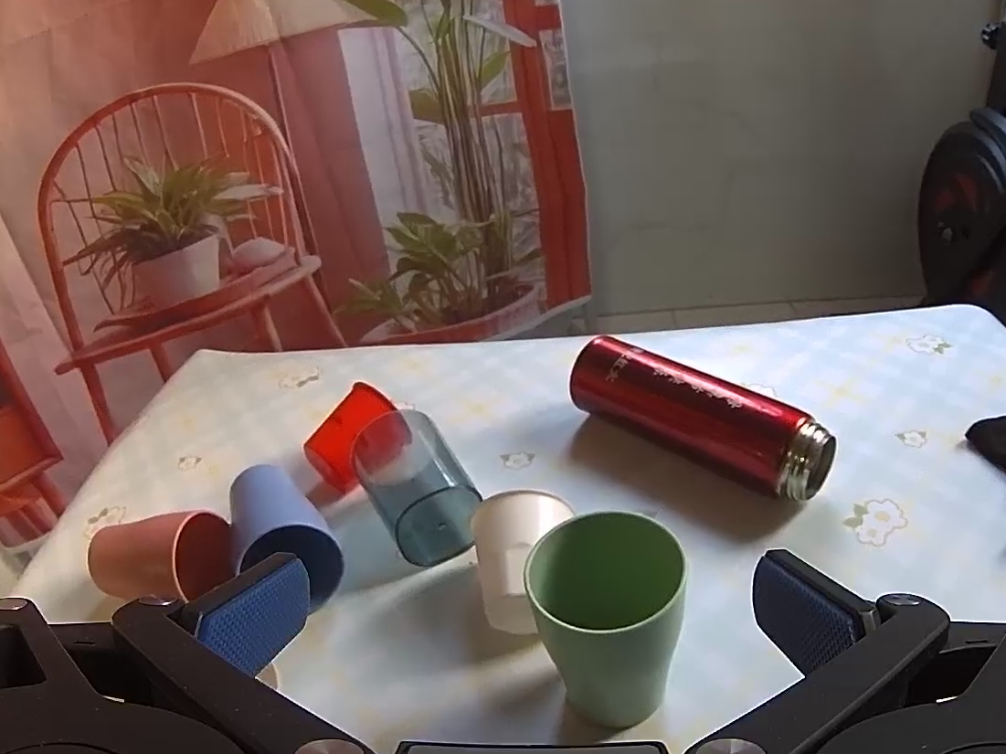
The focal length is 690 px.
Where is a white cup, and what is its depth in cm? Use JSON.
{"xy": [509, 523], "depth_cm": 38.0}
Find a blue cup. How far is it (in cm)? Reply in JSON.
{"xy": [276, 518], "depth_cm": 38.8}
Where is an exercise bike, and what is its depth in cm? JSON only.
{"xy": [1001, 229], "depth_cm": 96.6}
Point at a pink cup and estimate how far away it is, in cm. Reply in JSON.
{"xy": [174, 556], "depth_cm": 37.3}
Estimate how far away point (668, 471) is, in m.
0.48
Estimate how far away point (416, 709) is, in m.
0.35
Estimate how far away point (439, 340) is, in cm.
120.3
